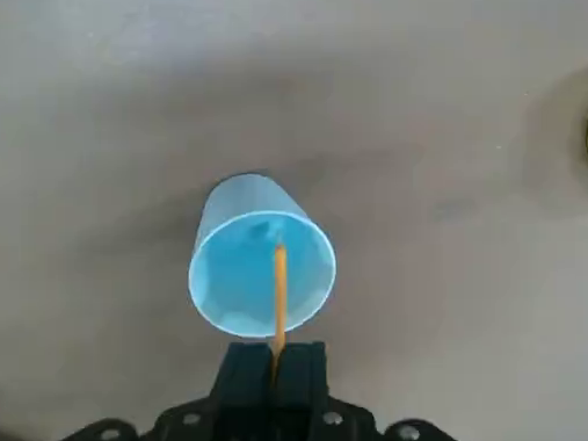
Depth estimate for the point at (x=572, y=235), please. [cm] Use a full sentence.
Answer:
Seen from the camera, the point at (x=572, y=235) lies at a depth of 36.1 cm.
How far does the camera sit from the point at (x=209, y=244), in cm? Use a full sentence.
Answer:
From the viewpoint of this photo, the point at (x=209, y=244) is 27.8 cm away.
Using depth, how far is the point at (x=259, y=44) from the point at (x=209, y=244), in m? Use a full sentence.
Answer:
The segment joining the point at (x=259, y=44) and the point at (x=209, y=244) has a length of 0.123 m.
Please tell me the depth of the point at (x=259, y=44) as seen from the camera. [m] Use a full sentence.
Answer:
From where the picture was taken, the point at (x=259, y=44) is about 0.264 m away.
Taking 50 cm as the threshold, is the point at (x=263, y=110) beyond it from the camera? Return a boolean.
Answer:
false
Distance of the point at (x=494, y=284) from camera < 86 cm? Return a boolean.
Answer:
true
